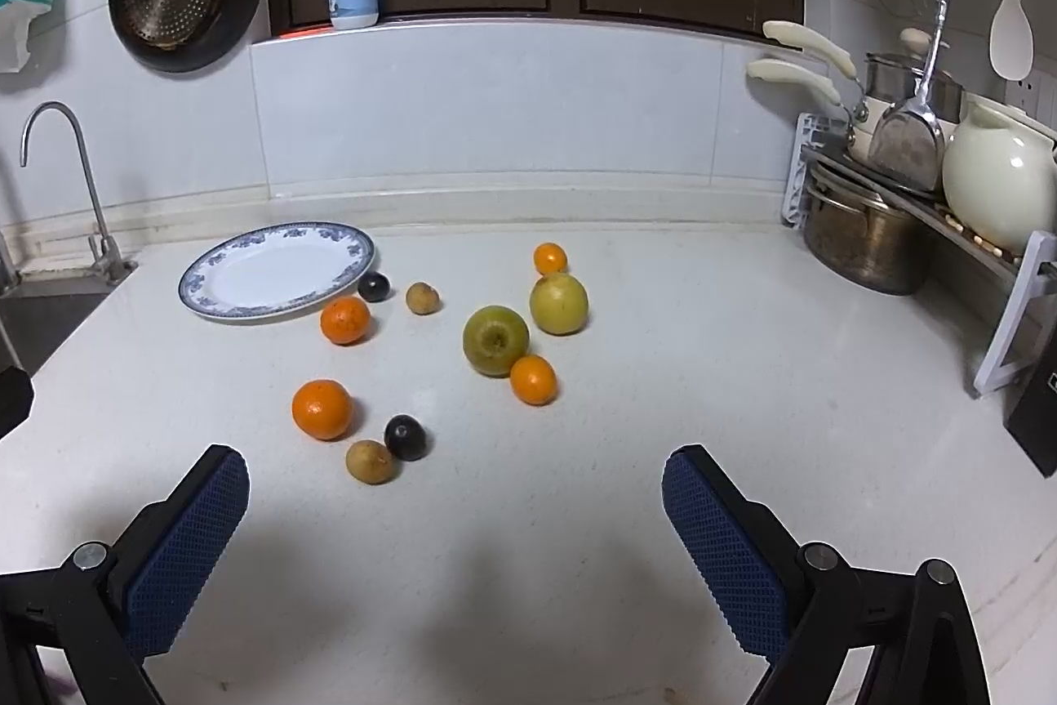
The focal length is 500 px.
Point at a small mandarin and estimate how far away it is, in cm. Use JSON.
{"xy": [550, 258], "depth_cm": 49.1}
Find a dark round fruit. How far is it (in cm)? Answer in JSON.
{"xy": [375, 287], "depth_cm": 46.2}
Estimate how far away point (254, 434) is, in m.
0.320
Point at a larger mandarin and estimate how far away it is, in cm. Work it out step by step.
Location: (322, 409)
Edges: (324, 379), (324, 442)
Size in pixels = 442 - 379 = 63 px
Real size ≈ 4.1 cm
Distance = focal length × real size / size in pixels = 500 × 4.1 / 63 = 32.5 cm
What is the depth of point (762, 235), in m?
0.586
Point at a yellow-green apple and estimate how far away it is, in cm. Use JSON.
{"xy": [558, 303], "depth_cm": 39.3}
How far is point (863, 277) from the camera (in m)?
0.456
